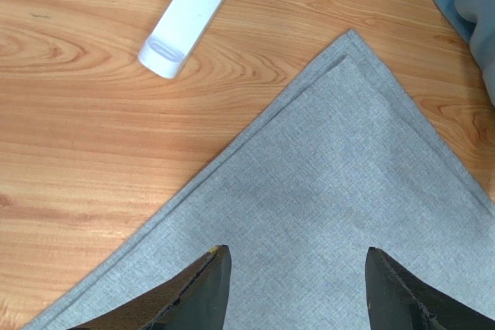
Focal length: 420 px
Q: How far ahead of the fingertips is the cloth near (340, 179), measured along the gripper's pointing direction in centimeters?
A: 17.3 cm.
Q: Is the cloth near (340, 179) left or right of the robot hand?
A: Right.
